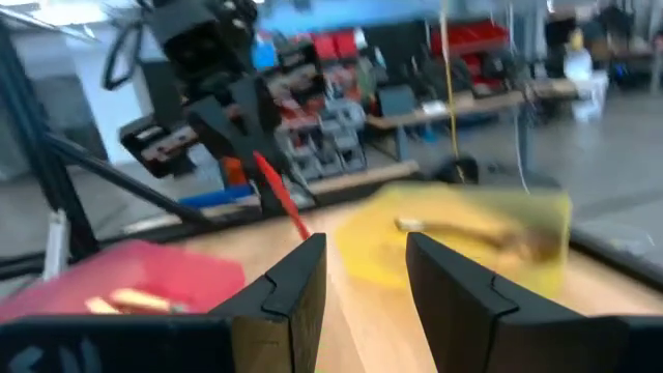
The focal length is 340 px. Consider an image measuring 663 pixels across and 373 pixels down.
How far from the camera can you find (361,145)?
2.356m

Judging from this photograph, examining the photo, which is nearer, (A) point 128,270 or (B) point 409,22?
(A) point 128,270

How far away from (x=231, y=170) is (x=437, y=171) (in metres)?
2.189

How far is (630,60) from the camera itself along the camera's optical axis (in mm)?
4488

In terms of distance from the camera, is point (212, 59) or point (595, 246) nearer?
point (212, 59)

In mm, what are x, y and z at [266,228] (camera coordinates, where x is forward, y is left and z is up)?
(645, 128, -77)

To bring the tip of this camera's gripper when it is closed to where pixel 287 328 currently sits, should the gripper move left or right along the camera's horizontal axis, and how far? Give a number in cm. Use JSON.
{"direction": "left", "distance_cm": 1.8}

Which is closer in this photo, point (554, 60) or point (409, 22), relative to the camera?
point (554, 60)

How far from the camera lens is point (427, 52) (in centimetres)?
470.6

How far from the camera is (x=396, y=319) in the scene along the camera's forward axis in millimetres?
357

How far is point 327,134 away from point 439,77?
4.161 feet

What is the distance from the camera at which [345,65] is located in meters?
2.209

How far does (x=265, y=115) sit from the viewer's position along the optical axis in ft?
0.955

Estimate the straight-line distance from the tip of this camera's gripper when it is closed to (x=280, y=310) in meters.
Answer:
0.054

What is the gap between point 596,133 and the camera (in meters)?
3.926

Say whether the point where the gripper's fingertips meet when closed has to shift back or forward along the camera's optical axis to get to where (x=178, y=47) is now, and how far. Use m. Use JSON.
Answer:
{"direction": "forward", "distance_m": 0.150}

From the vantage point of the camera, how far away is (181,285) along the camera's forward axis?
1.489ft

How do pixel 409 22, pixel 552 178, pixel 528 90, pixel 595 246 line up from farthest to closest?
pixel 409 22
pixel 552 178
pixel 528 90
pixel 595 246

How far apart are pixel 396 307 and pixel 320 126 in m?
1.940

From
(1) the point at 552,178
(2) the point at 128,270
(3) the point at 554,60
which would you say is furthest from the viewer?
(3) the point at 554,60

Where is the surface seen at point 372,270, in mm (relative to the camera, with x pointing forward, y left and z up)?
(416, -48, -102)

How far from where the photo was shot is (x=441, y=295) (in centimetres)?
8.0

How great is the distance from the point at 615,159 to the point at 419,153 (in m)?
1.781

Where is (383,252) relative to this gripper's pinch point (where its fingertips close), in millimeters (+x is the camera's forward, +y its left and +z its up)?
(277, -47, -55)

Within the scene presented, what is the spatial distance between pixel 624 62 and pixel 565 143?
77.17 inches

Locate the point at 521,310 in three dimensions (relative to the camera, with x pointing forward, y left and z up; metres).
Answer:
(0.059, -0.033, -0.022)

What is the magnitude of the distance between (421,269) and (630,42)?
20.142 ft
